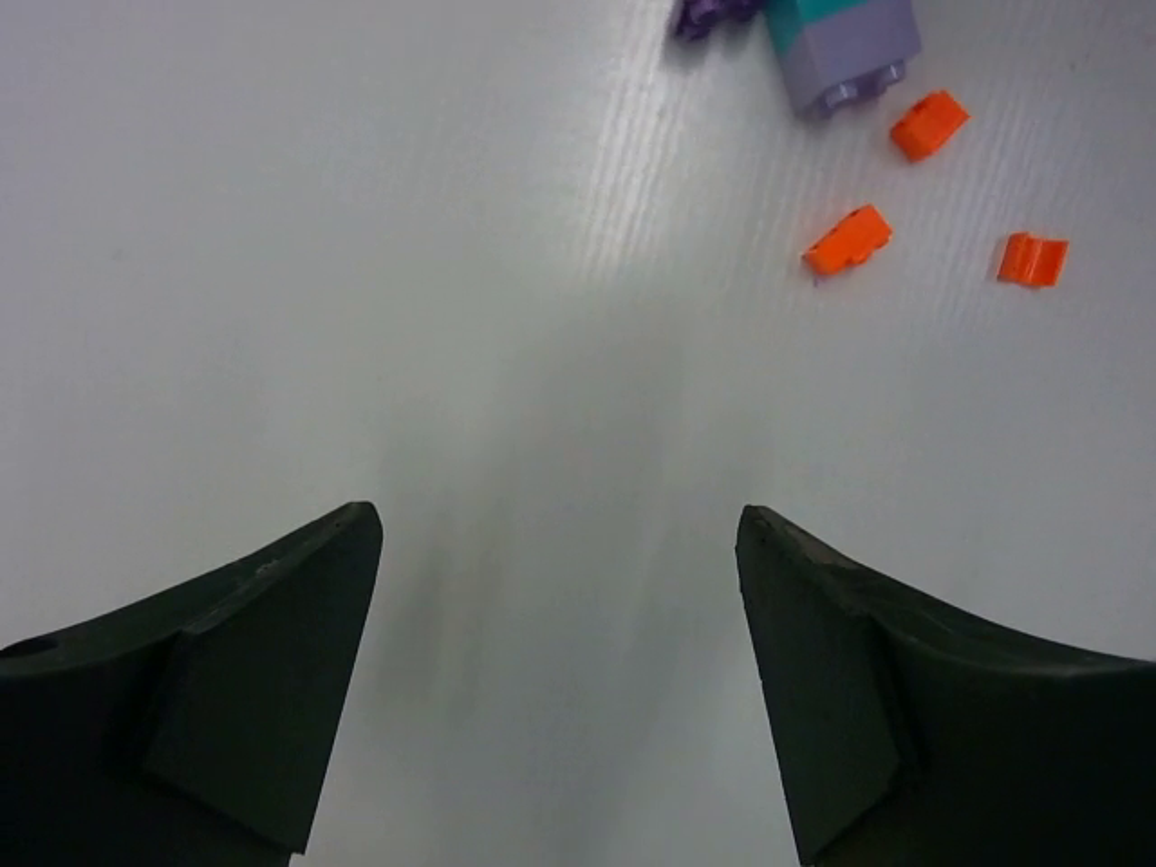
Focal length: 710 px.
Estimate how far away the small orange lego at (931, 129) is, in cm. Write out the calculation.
True size ≈ 1.6 cm
Edges: (911, 109), (945, 143)
Size in pixels = √((945 − 911)² + (143 − 109)²) = 48 px
Distance from the camera = focal length × true size / size in pixels = 710 × 1.6 / 48 = 23.7 cm
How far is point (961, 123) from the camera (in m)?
0.227
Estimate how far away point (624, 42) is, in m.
0.238
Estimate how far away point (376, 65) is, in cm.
24.1
